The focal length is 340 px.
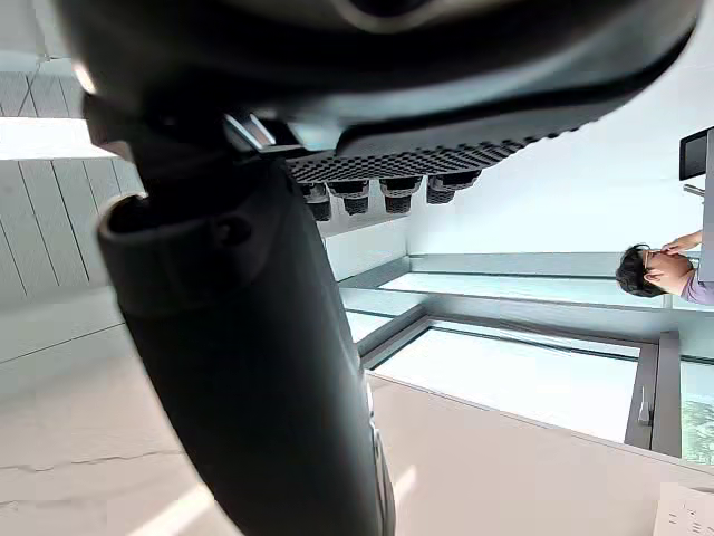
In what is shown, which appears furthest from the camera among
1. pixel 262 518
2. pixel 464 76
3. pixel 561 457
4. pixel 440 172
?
pixel 561 457

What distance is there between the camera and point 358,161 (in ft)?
0.237

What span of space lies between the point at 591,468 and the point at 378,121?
28.62 inches

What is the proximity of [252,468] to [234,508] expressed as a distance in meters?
0.011

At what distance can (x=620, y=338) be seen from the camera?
106.5 cm

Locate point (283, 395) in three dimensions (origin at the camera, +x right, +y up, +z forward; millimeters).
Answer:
(-14, -22, 60)

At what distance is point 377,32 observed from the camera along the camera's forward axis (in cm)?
4.1

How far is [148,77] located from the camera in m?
0.045

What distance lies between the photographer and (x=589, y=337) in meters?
1.096

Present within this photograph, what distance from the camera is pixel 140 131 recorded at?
0.050m

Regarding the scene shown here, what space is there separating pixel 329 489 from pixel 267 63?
0.079m

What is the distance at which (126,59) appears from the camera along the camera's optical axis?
0.144ft

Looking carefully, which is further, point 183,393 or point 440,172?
point 440,172

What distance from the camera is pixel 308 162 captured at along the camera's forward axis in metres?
0.069

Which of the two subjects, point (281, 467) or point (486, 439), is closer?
point (281, 467)

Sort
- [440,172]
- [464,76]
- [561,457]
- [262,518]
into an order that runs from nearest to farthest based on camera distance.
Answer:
[464,76], [262,518], [440,172], [561,457]

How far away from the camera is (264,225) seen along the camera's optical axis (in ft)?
0.183

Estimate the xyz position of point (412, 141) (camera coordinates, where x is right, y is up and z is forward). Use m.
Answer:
(0.009, 0.024, 0.060)

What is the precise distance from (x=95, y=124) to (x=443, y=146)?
58 millimetres

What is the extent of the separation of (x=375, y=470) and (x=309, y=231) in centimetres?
6.4

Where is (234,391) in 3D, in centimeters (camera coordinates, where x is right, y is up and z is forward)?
(-2.2, -2.0, 5.6)

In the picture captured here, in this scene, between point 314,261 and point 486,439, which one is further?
point 486,439

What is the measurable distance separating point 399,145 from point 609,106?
0.033m
